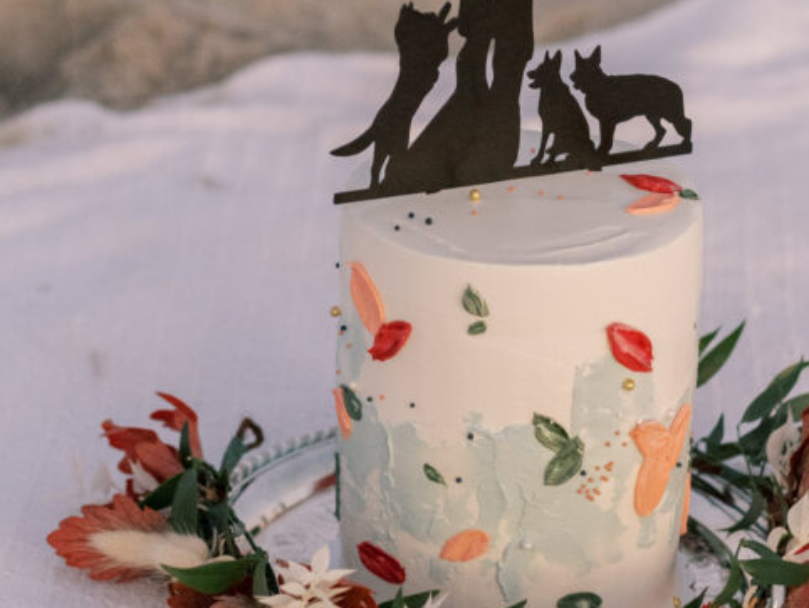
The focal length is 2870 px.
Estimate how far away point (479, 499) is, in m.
1.145
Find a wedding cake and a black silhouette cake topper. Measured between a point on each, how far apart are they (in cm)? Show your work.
Wedding cake: at (516, 333), depth: about 111.7 cm
Black silhouette cake topper: at (497, 91), depth: about 117.1 cm
Offset across the image: about 9.7 cm
Depth offset = 117.1 - 111.7 = 5.4 cm
Total distance = sqrt(offset across the image^2 + depth offset^2) = sqrt(9.7^2 + 5.4^2) = 11.1 cm
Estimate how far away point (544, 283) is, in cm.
111.1
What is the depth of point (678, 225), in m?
1.152
